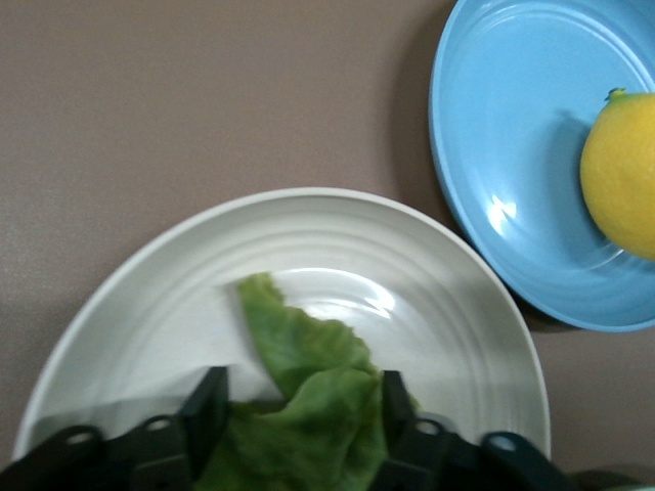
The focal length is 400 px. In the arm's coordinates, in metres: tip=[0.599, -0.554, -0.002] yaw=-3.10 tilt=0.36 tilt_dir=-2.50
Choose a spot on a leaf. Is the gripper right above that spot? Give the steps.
Leaf: pixel (307, 353)
Going straight down, the gripper lands at: (305, 399)
Error right in the picture ≈ -0.004 m
Error up in the picture ≈ 0.022 m
Picture right, in the arm's axes = (cos(yaw), sin(yaw)) = (cos(-3.10), sin(-3.10)) = (-0.999, -0.042)
Picture up, in the arm's axes = (-sin(yaw), cos(yaw)) = (0.042, -0.999)
Move = error right × picture right + error up × picture up = -0.004 × (-0.999, -0.042) + 0.022 × (0.042, -0.999) = (0.005, -0.022) m
New position = tip + move = (0.599, -0.554) + (0.005, -0.022) = (0.604, -0.576) m
Distance to move = √(0.005² + (-0.022)²) = 0.023 m
Lined up (within 0.02 m)? 0.023 ≥ 0.02, so no
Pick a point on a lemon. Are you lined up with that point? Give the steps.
Lemon: pixel (623, 174)
Going straight down, the gripper lands at: (305, 399)
Error right in the picture ≈ 0.142 m
Error up in the picture ≈ 0.096 m
Picture right, in the arm's axes = (cos(yaw), sin(yaw)) = (cos(-3.10), sin(-3.10)) = (-0.999, -0.042)
Picture up, in the arm's axes = (-sin(yaw), cos(yaw)) = (0.042, -0.999)
Move = error right × picture right + error up × picture up = 0.142 × (-0.999, -0.042) + 0.096 × (0.042, -0.999) = (-0.138, -0.102) m
New position = tip + move = (0.599, -0.554) + (-0.138, -0.102) = (0.461, -0.656) m
Distance to move = √((-0.138)² + (-0.102)²) = 0.172 m
Lined up (within 0.02 m)? 0.172 ≥ 0.02, so no
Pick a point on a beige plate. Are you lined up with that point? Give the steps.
Beige plate: pixel (431, 267)
Going straight down, the gripper lands at: (305, 399)
Error right in the picture ≈ 0.049 m
Error up in the picture ≈ 0.054 m
Picture right, in the arm's axes = (cos(yaw), sin(yaw)) = (cos(-3.10), sin(-3.10)) = (-0.999, -0.042)
Picture up, in the arm's axes = (-sin(yaw), cos(yaw)) = (0.042, -0.999)
Move = error right × picture right + error up × picture up = 0.049 × (-0.999, -0.042) + 0.054 × (0.042, -0.999) = (-0.047, -0.056) m
New position = tip + move = (0.599, -0.554) + (-0.047, -0.056) = (0.552, -0.610) m
Distance to move = √((-0.047)² + (-0.056)²) = 0.073 m
Lined up (within 0.02 m)? 0.073 ≥ 0.02, so no
